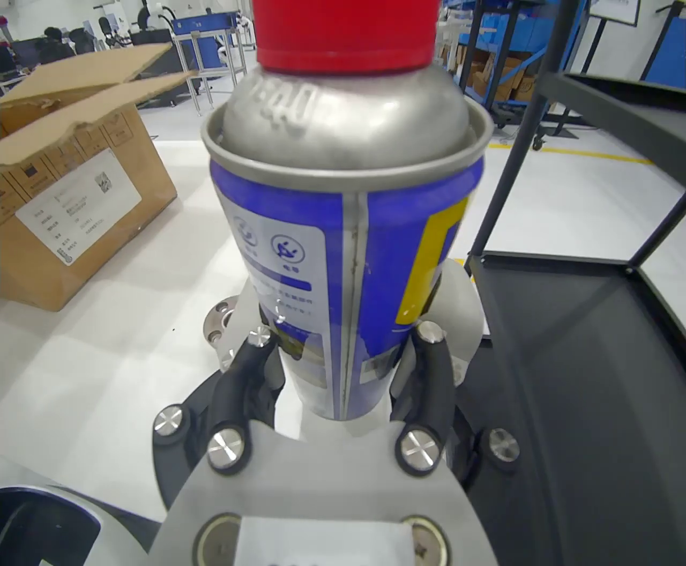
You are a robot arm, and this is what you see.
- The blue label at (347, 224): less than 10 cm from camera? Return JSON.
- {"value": true}
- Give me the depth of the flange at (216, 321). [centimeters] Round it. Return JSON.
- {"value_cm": 22}
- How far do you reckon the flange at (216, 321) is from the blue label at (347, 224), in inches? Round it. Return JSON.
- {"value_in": 8}
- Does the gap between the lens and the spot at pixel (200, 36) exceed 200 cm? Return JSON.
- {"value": true}
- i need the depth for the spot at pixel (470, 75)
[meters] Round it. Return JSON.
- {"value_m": 2.51}
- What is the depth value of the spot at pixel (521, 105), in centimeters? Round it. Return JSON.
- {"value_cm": 231}
